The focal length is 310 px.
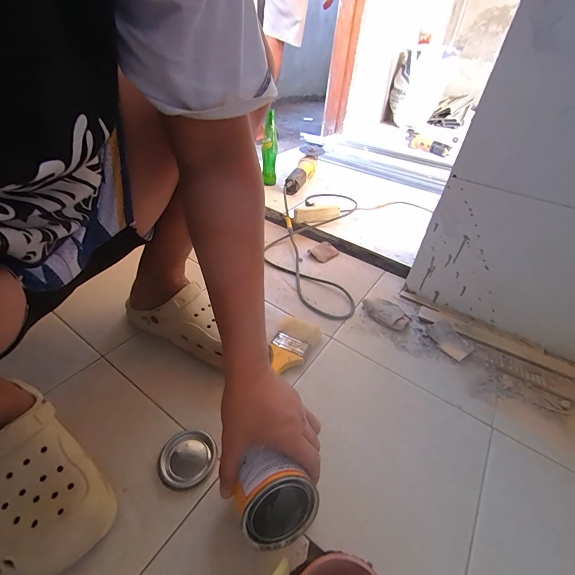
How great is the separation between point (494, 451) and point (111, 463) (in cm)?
55.2

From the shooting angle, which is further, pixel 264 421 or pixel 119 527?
pixel 119 527

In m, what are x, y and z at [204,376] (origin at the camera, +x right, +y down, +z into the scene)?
(-0.139, 0.150, 0.519)

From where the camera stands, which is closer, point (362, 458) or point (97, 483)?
point (97, 483)

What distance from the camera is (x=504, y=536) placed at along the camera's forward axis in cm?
37.9

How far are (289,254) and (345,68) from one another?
1218mm

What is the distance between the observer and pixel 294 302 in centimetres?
69.4

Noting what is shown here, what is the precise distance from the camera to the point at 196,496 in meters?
0.395

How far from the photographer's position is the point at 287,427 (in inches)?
12.82

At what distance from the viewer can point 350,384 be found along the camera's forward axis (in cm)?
53.8

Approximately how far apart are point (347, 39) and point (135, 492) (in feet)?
5.849

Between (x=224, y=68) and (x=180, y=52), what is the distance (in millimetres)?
40

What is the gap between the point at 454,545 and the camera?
36.8cm

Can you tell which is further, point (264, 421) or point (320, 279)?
point (320, 279)

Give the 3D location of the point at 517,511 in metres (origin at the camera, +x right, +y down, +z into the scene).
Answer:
(0.300, 0.292, 0.402)

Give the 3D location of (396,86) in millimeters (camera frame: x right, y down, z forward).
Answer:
(639, -1177, 1803)

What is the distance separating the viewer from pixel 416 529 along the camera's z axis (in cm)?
38.1

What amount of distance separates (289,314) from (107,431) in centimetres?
37.2

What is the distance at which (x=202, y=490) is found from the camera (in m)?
0.400

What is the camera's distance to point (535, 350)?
23.44 inches

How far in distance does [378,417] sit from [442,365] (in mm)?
183

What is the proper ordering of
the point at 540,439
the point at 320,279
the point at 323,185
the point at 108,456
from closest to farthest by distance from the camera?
the point at 108,456
the point at 540,439
the point at 320,279
the point at 323,185

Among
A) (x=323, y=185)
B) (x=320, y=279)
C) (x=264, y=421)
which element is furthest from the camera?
(x=323, y=185)
